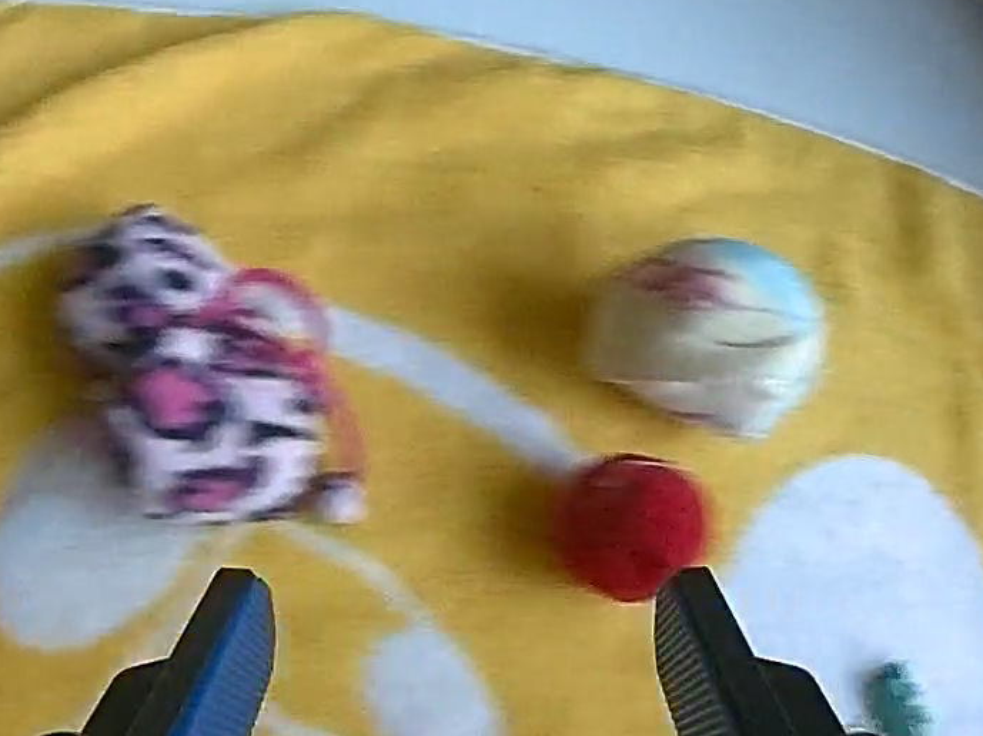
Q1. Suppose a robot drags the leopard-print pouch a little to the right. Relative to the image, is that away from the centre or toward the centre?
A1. toward the centre

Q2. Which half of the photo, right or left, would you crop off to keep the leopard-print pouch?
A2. right

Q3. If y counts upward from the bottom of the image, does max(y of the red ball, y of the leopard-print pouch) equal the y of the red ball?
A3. no

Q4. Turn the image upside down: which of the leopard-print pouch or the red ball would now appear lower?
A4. the leopard-print pouch

